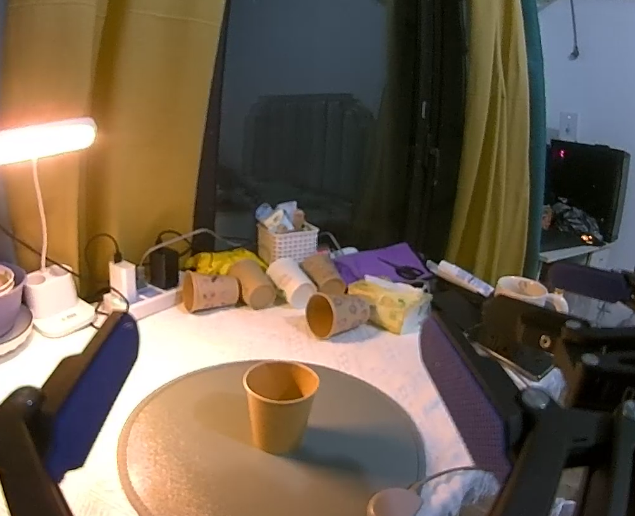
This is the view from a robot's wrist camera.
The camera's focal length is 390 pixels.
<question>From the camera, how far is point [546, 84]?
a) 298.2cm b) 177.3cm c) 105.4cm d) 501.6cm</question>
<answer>b</answer>
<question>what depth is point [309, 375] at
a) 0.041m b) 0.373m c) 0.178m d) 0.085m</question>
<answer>b</answer>
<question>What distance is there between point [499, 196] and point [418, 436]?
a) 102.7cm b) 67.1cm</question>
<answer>a</answer>
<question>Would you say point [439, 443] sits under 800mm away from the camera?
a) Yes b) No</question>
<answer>a</answer>
